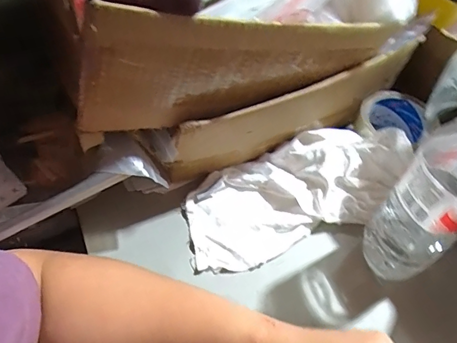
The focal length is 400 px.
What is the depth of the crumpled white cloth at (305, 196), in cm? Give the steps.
Edge pixels: (190, 236), (411, 146)
Real size ≈ 26.2 cm
Apparent size = √((411 − 190)² + (236 − 146)²) = 239 px
Depth = focal length × real size ÷ apparent size = 400 × 26.2 ÷ 239 = 43.8 cm
